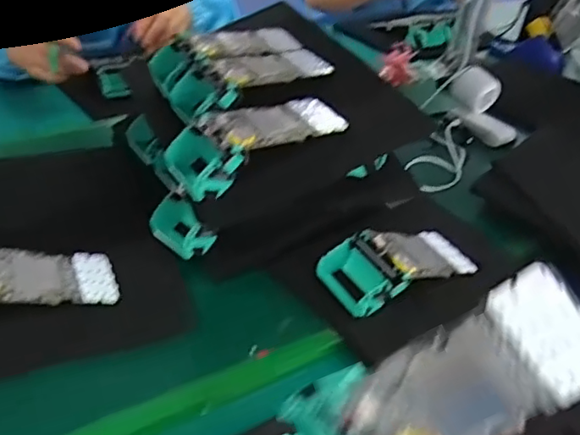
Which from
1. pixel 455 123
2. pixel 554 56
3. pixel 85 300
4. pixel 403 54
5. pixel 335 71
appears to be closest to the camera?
pixel 85 300

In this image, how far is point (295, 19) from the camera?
2.415 feet

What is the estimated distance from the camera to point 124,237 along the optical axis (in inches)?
32.57

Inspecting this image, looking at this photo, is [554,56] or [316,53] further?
[554,56]

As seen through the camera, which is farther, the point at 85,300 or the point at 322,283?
the point at 322,283

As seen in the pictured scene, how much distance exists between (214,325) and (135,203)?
0.317 meters

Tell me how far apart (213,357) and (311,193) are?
19.3 cm

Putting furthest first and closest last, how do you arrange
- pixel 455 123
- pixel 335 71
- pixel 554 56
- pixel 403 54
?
1. pixel 554 56
2. pixel 403 54
3. pixel 455 123
4. pixel 335 71

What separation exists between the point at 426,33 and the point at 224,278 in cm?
90.5

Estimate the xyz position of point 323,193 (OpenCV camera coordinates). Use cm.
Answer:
(3.3, -2.5, 59.7)

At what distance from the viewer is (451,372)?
0.312 meters

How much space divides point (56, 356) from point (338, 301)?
271 mm

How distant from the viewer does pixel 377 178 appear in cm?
64.5

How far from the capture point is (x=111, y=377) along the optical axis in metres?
0.542

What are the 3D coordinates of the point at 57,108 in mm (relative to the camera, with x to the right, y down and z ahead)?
(-356, -167, 864)

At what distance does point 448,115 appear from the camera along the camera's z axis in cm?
95.1

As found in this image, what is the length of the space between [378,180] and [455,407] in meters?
0.358

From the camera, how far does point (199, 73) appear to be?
626mm

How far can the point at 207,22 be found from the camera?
3.509 ft

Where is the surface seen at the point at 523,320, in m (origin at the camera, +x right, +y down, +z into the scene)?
(0.120, 0.053, 0.308)

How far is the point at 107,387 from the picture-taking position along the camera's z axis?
0.538 metres

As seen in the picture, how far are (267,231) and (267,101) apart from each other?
0.460 feet

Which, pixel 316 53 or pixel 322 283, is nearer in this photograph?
pixel 322 283
